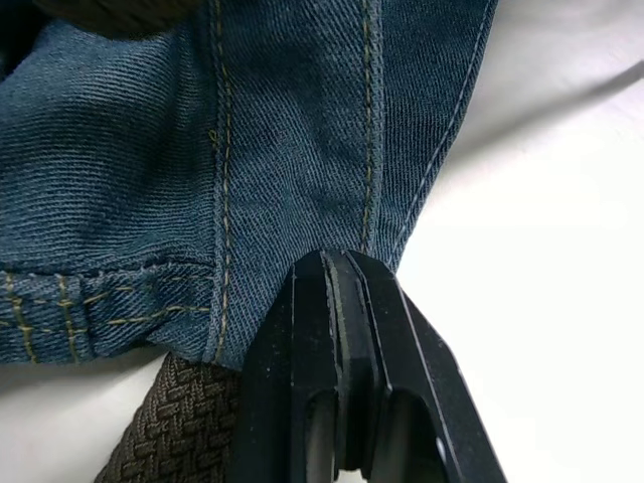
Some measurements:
Camera-to-shorts near (252, 132) range? Round it.
10 centimetres
the depth at the surface at (211, 157)? Round it.
10 centimetres
From the shorts near (252, 132), how far is the surface at (211, 157)? Round it.
1 centimetre
what depth is the surface at (456, 102) at
Round it.
12 centimetres
Depth of the surface at (313, 36) from the viewer? Round it.
9 centimetres
Could you estimate how far the surface at (431, 199) is from the camera? Round it.
12 centimetres
